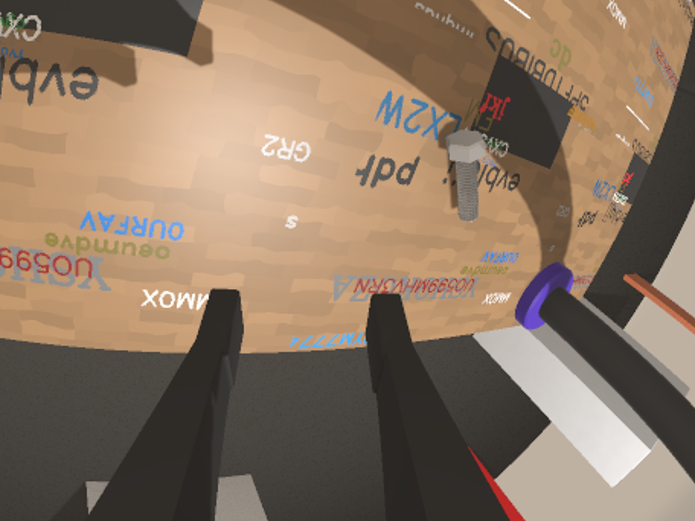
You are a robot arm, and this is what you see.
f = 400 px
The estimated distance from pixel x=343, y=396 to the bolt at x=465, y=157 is 149.5 centimeters.
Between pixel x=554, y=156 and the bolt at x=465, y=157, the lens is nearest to the bolt at x=465, y=157.
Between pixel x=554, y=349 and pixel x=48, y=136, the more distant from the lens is pixel x=554, y=349.
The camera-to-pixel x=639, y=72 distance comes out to 33.7 centimeters.
